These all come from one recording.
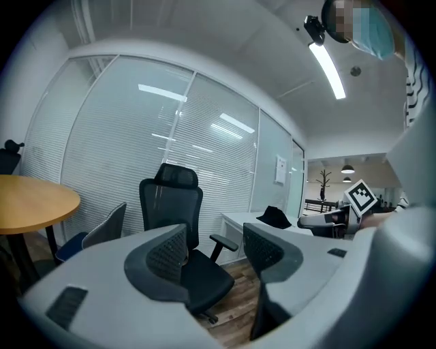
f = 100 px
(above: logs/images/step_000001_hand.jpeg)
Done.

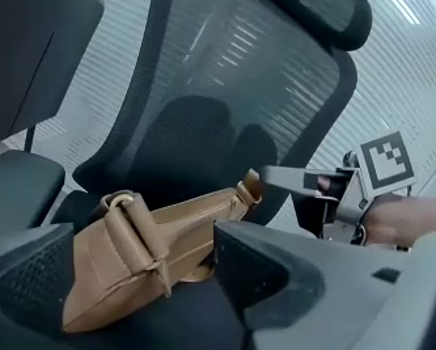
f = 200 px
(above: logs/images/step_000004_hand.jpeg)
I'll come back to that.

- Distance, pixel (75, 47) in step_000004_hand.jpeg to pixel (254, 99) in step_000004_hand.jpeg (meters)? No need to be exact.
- 0.4 metres
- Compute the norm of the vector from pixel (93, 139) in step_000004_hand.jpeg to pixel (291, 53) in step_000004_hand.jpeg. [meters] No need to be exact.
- 0.7 metres
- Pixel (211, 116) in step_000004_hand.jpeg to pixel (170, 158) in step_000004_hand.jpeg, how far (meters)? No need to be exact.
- 0.1 metres
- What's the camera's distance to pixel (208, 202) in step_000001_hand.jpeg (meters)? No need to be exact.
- 1.1 metres
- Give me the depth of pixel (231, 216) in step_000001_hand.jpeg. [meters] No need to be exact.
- 1.0 metres
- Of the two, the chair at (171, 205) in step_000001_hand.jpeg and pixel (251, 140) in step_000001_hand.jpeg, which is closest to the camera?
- The chair at (171, 205) in step_000001_hand.jpeg
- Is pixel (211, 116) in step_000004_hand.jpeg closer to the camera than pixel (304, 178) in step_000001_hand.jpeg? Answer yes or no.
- Yes
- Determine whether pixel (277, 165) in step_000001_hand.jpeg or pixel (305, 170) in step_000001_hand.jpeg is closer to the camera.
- Pixel (277, 165) in step_000001_hand.jpeg
